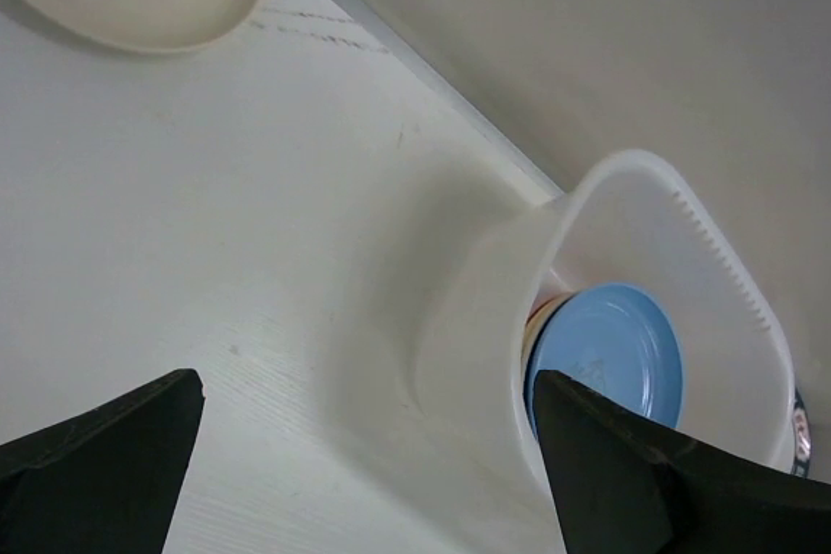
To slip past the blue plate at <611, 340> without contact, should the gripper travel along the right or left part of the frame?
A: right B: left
B
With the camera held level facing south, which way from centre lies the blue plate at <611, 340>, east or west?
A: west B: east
A
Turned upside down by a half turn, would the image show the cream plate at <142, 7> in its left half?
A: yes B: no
B
